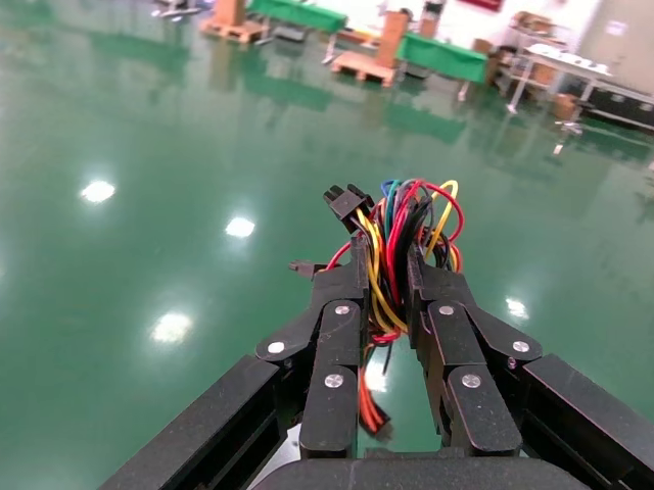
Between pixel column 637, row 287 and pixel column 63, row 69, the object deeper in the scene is pixel column 63, row 69.
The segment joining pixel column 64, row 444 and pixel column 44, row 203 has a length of 1.24 metres.
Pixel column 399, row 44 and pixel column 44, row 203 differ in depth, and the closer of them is pixel column 44, row 203.
